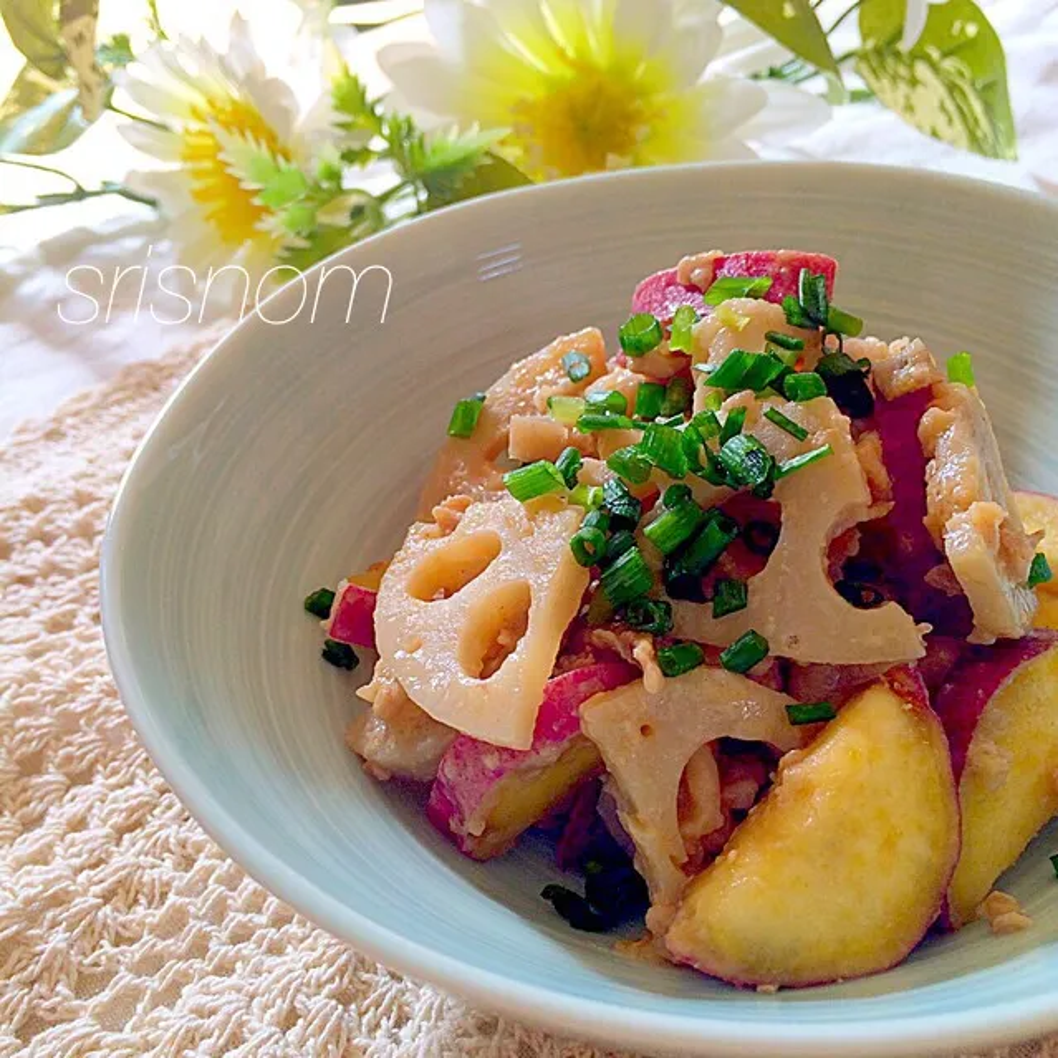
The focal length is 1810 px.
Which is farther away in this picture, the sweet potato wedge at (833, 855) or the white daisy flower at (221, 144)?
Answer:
the white daisy flower
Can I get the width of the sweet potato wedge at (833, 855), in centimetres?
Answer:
about 3 centimetres
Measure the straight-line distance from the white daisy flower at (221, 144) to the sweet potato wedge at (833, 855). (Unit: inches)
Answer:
about 8 inches
